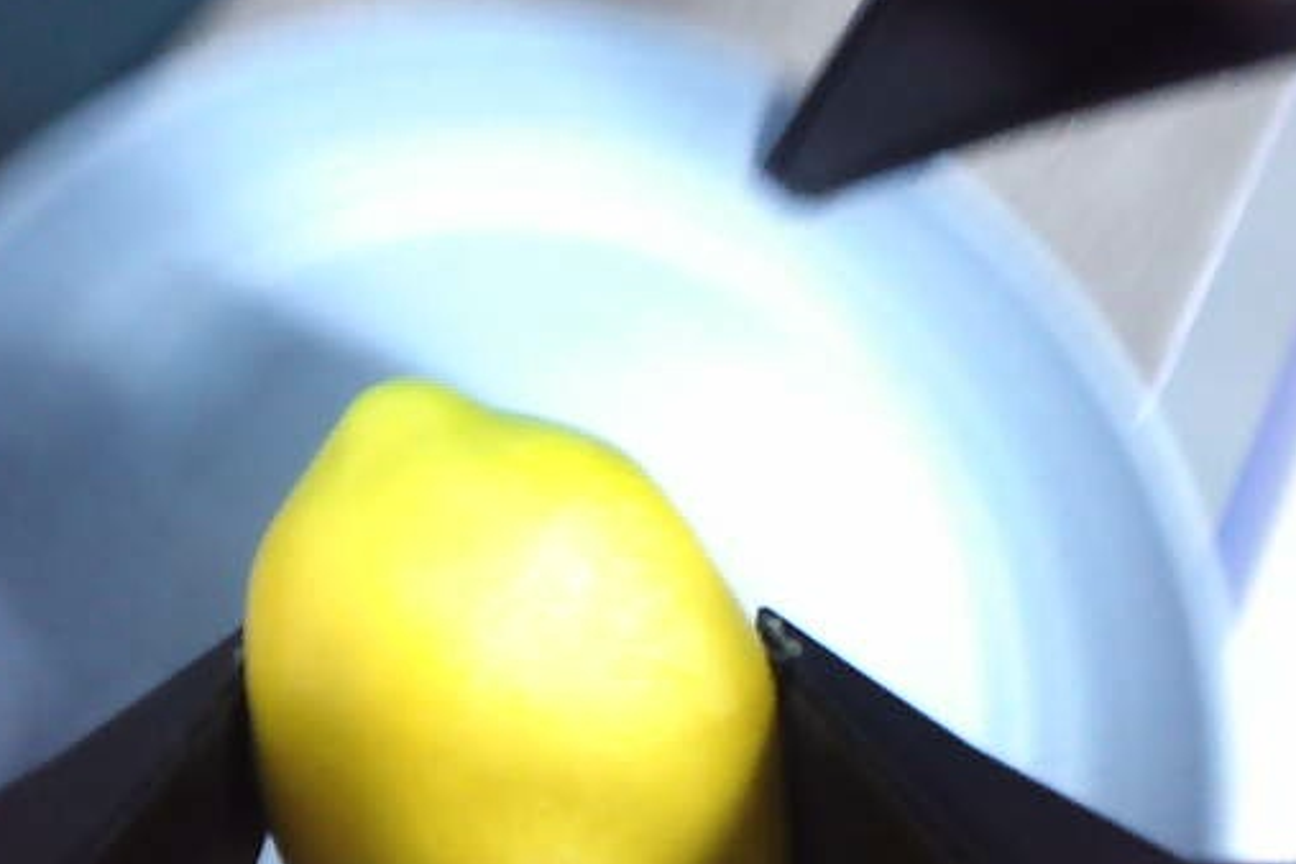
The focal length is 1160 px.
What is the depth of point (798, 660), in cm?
11.6
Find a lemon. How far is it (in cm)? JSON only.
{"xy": [512, 694], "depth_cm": 9.7}
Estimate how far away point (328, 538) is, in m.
0.11
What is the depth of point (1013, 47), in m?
0.14
